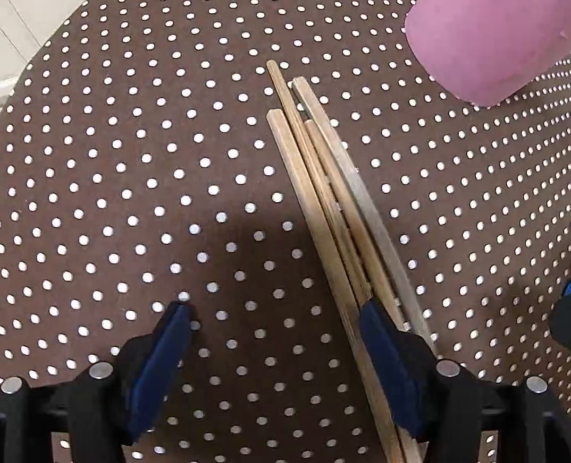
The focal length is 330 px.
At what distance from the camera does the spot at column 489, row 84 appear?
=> I'd say 5.1 in.
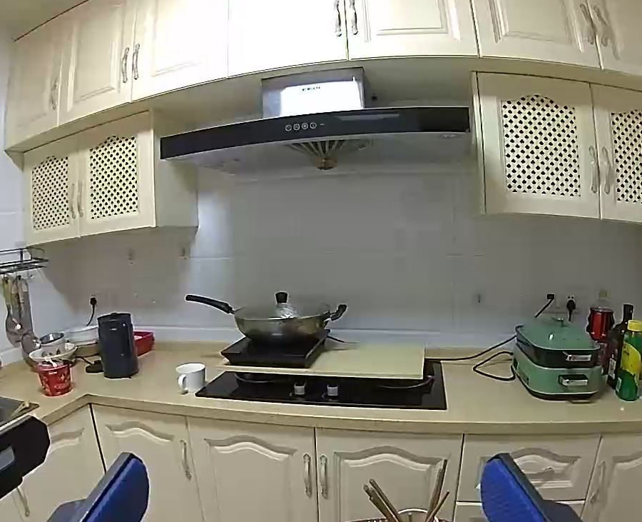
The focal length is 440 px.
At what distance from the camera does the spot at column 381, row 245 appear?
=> I'd say 63.4 in.
